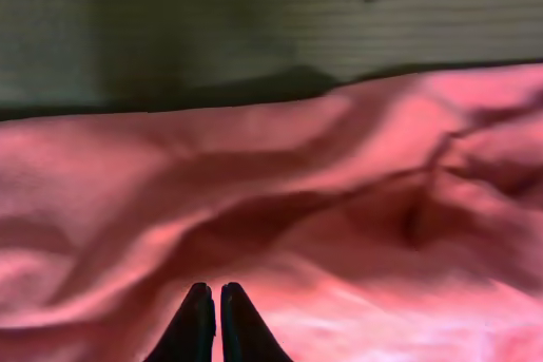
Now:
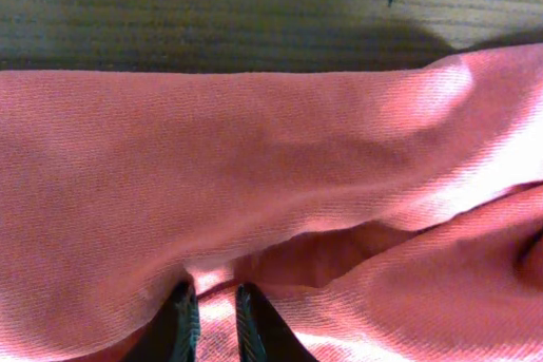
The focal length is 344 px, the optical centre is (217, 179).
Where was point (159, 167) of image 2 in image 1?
[136, 177]
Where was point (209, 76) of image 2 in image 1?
[167, 113]
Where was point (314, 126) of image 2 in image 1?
[244, 142]
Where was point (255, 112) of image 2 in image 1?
[201, 135]
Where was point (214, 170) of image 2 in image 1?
[175, 177]
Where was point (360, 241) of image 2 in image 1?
[287, 224]
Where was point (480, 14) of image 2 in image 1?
[357, 57]
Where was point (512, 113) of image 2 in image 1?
[385, 125]
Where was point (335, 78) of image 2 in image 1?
[257, 108]
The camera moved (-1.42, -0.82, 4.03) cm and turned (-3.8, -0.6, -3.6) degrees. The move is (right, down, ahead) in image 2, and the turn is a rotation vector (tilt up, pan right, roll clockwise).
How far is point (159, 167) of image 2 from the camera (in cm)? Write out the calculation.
Match in image 1: (136, 177)
Lens distortion: small
Without the rotation = (136, 177) rotated by (3.8, 0.6, 3.6) degrees = (141, 149)
Parallax in x = 141 - 159 = -18 px
Pixels from centre = 141 - 217 = -76 px
Depth = (focal length · move right - pixels from centre · move ahead) / parallax = (344 · (-1.42) - (-76) · 4.03) / (-18) = (-488.48 - (-306.28)) / (-18) = -182.2 / (-18) = 10.1 cm
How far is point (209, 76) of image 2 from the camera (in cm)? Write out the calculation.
Match in image 1: (167, 113)
Lens distortion: small
Without the rotation = (167, 113) rotated by (3.8, 0.6, 3.6) degrees = (175, 86)
Parallax in x = 175 - 209 = -34 px
Pixels from centre = 175 - 217 = -42 px
Depth = (focal length · move right - pixels from centre · move ahead) / parallax = (344 · (-1.42) - (-42) · 4.03) / (-34) = (-488.48 - (-169.26)) / (-34) = -319.22 / (-34) = 9.4 cm
